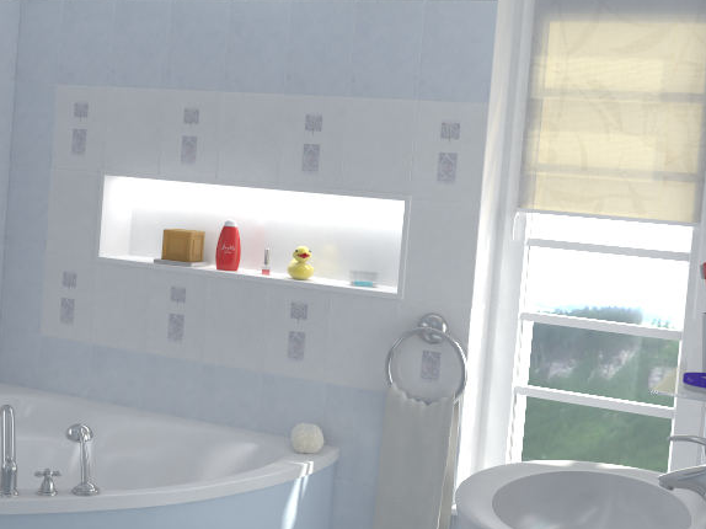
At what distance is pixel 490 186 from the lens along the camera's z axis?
3.66 metres

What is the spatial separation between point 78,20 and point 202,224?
36.8 inches

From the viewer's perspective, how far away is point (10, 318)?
440cm

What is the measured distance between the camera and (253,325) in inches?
155

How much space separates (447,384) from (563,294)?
19.6 inches

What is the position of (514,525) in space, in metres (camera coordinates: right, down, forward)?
(0.30, 0.49, 2.05)

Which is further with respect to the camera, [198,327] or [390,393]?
[198,327]

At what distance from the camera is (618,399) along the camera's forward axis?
363cm

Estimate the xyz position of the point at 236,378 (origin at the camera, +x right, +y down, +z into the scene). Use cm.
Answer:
(-42, 41, 398)

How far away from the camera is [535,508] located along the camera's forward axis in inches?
83.8

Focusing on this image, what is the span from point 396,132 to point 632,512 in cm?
185

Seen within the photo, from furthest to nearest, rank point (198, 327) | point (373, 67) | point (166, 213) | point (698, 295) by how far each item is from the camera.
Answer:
point (166, 213), point (198, 327), point (373, 67), point (698, 295)

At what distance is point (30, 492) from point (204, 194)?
5.06 ft

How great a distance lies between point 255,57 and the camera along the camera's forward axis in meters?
3.90

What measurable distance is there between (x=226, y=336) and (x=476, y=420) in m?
0.95

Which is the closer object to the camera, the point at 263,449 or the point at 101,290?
the point at 263,449

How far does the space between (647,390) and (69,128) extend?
2.37 meters

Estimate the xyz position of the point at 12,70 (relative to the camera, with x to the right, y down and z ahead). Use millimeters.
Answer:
(-1364, -777, 4326)

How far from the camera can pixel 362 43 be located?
3.73 meters

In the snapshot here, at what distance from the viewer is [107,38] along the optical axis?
4.16m

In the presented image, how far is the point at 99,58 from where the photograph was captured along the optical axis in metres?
4.18

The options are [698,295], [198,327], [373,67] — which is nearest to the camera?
[698,295]

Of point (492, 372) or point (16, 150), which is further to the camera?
point (16, 150)
